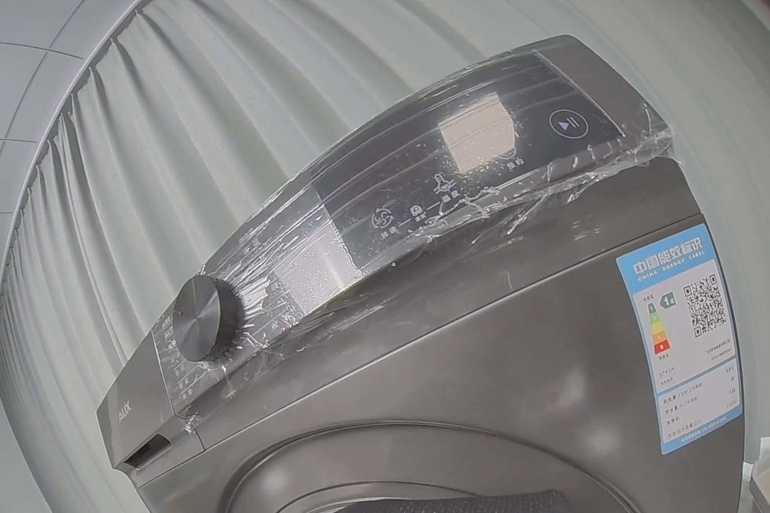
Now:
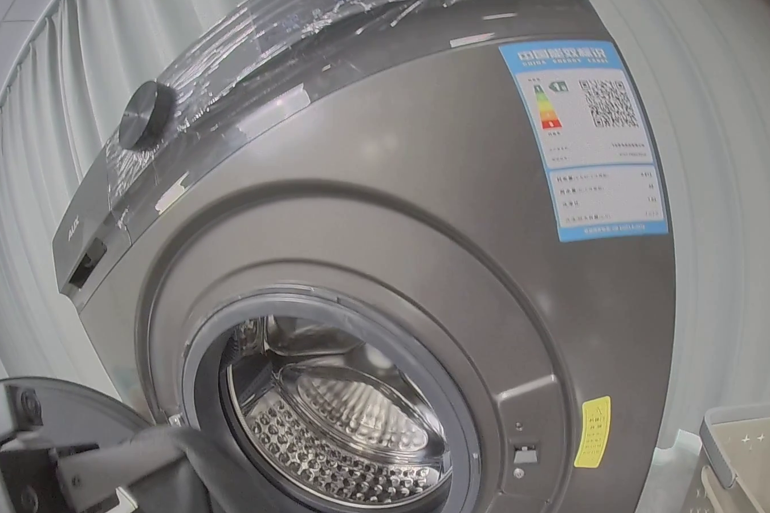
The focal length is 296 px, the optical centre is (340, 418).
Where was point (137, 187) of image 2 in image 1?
[206, 397]
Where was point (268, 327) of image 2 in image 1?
hidden
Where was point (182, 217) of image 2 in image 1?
[265, 438]
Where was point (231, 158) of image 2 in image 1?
[326, 388]
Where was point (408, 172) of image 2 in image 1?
[529, 414]
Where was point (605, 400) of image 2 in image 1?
out of view
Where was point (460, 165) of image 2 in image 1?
[579, 403]
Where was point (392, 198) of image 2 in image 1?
[512, 438]
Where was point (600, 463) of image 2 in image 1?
out of view
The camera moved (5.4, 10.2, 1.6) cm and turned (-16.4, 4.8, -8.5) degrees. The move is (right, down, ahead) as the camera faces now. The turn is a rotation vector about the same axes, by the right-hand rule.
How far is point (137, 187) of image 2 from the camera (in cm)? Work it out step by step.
Match in image 1: (206, 397)
Lens distortion: too large to triangulate
Depth by eye: about 17.7 cm
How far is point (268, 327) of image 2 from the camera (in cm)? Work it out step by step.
Match in image 1: hidden, so can't triangulate
Depth by eye: about 57.8 cm
